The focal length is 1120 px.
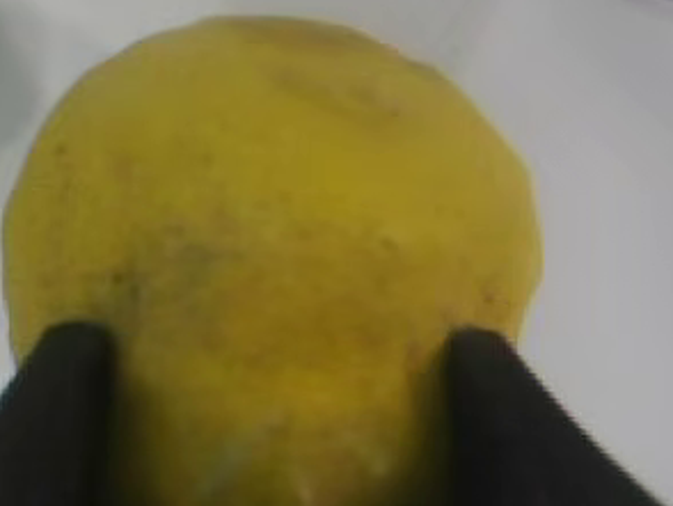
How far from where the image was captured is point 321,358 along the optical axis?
104mm

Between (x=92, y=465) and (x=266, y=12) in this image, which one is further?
(x=266, y=12)

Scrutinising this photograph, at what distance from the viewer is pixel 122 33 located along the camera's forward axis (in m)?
0.261

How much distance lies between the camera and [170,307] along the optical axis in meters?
0.108

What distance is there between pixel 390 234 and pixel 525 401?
0.070ft

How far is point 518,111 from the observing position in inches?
10.42

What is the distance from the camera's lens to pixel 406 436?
0.346ft

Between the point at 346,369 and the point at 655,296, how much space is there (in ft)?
0.578

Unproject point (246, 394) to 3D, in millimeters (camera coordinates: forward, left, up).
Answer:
(101, 8, -12)

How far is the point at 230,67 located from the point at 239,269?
0.029 meters

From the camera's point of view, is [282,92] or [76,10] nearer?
[282,92]

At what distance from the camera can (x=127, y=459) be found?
0.348 feet

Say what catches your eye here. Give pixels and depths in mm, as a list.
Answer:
- pear (273, 303): 106 mm

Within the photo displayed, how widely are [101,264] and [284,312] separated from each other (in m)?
0.023

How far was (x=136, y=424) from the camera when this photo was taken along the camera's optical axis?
10.6 centimetres

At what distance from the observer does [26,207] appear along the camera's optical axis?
0.132 meters

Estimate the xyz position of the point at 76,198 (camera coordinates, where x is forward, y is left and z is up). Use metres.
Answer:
(0.124, 0.029, 0.006)
